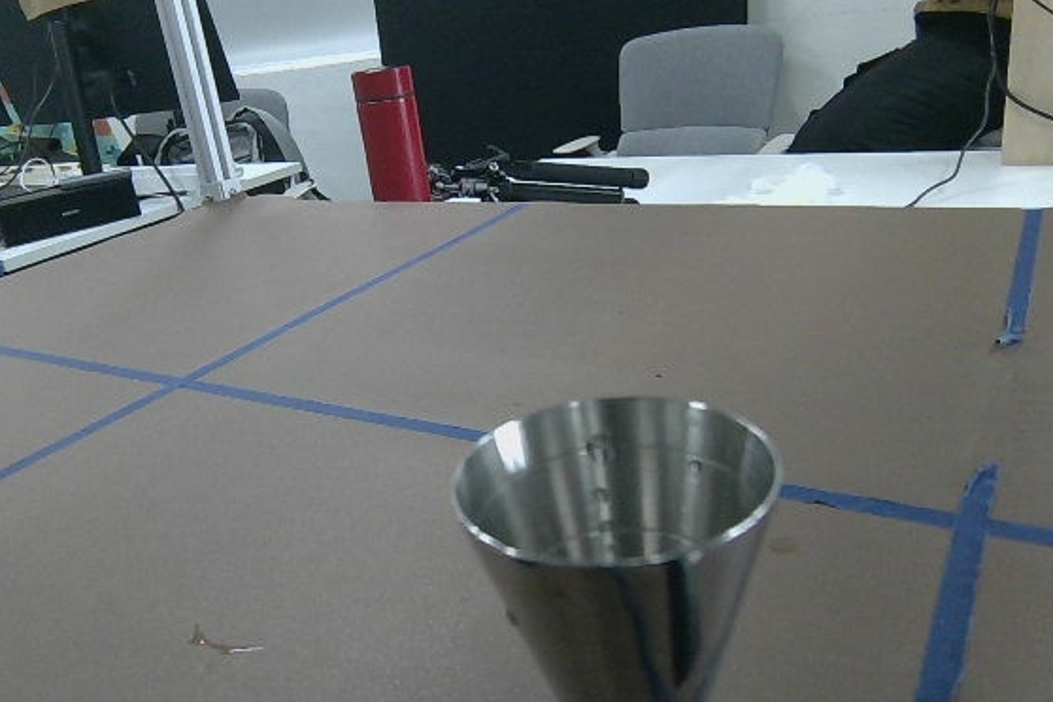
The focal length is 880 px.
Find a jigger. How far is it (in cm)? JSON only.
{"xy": [612, 514], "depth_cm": 14.6}
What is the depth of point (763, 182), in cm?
113.9
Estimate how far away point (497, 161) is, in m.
1.059
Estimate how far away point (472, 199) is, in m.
1.041
